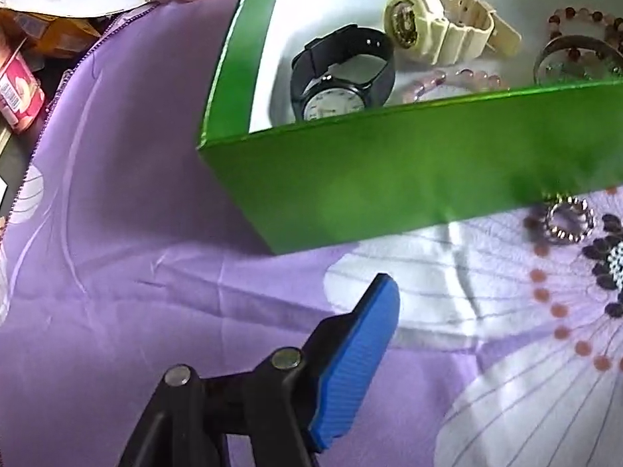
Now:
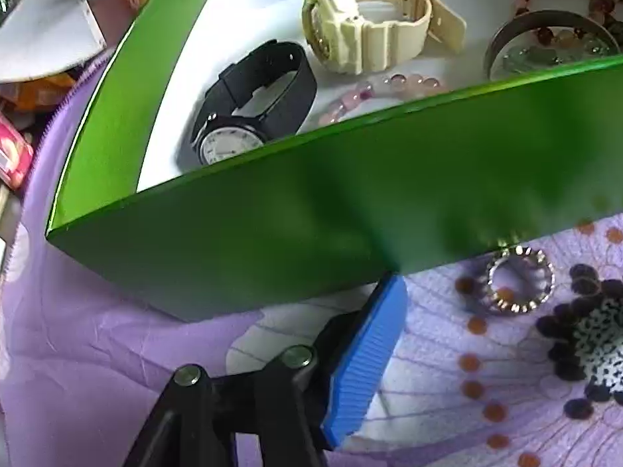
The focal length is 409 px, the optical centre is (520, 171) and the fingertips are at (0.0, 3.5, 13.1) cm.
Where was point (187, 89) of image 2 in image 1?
[272, 54]
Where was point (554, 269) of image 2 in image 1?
[592, 215]
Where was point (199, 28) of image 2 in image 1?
[279, 2]
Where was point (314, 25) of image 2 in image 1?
[395, 18]
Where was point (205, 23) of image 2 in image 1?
out of view
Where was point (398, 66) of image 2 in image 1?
[465, 62]
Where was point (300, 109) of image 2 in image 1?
[388, 85]
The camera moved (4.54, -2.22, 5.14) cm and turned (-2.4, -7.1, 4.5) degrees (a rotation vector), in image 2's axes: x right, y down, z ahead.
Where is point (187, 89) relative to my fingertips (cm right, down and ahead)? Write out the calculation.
Same point in image 1: (272, 54)
Lens distortion: too large to triangulate
Depth by eye ≈ 14.1 cm
Right of the camera ≈ -15.6 cm
Down from the camera ≈ -3.8 cm
From the fingertips = (right, down, depth) − fingertips = (-15.6, -3.8, 14.1) − (0.0, 3.5, 13.1) = (-15.6, -7.3, 1.0) cm
Would closing now pinch that exact spot? no
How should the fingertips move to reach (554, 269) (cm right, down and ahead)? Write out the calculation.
Same point in image 1: (592, 215)
Lens distortion: small
Corrected for the turn = (592, 215) rotated by (2.4, 7.1, -4.5) degrees = (648, 191)
Disparity in x = 648 − 554 = 94 px
Pixels from centre = 648 − 520 = 128 px
Depth = (focal length × move right − pixels from centre × move ahead) / disparity = (409 × 4.54 − 128 × 5.14) / 94 = (1856.86 − 657.92) / 94 = 1198.94 / 94 = 12.8 cm
Right of the camera = (x − centre x) × depth / focal length = (554 − 520) × 12.8 / 409 = 1.1 cm
Down from the camera = (y − centre y) × depth / focal length = (269 − 171) × 12.8 / 409 = 3.1 cm
From the fingertips = (right, down, depth) − fingertips = (1.1, 3.1, 12.8) − (0.0, 3.5, 13.1) = (1.1, -0.4, -0.3) cm
Would closing now pinch that exact spot? yes
